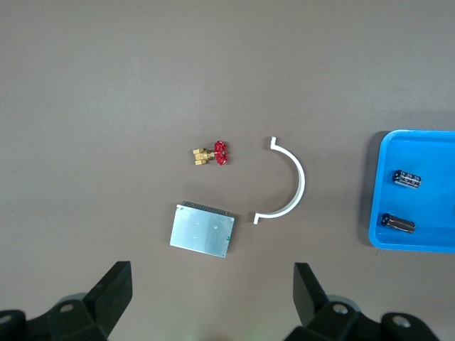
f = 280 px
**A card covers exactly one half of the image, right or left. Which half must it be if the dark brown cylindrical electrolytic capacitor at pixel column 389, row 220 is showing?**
Left.

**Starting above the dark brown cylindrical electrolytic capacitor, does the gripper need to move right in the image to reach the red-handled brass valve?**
No.

